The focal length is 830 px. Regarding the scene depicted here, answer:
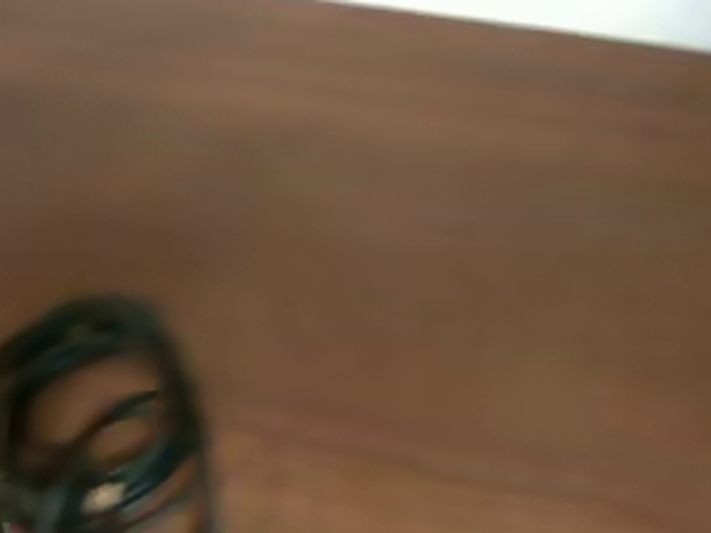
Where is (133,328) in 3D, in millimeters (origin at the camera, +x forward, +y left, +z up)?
(544, 142, -40)

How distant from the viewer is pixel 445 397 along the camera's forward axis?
1.706 feet

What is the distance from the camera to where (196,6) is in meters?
0.726

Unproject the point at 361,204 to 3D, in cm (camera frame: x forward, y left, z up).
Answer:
(60.4, -0.6, 4.6)

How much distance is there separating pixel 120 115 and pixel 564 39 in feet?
1.230

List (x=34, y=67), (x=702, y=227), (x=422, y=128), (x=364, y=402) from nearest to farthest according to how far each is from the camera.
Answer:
1. (x=364, y=402)
2. (x=702, y=227)
3. (x=422, y=128)
4. (x=34, y=67)

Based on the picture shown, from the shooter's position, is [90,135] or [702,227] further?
[90,135]

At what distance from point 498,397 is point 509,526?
81 millimetres

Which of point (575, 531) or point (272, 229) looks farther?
point (272, 229)

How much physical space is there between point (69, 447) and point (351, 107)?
32.5 centimetres

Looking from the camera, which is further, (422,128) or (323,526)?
(422,128)

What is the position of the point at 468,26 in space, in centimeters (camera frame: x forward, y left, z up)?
(70.8, -9.9, 20.9)

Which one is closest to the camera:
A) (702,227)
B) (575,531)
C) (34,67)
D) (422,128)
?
(575,531)

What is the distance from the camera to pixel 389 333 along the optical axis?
0.545 m

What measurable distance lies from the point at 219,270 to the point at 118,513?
17.2 centimetres

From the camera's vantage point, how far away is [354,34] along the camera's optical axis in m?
0.703

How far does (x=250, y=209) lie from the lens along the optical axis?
1.982ft

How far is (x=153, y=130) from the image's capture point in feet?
2.119

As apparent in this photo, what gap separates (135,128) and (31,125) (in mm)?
80

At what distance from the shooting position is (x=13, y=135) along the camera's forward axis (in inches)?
25.44

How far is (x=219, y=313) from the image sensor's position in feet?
1.825

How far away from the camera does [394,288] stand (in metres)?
0.565

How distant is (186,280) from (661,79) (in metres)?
0.418
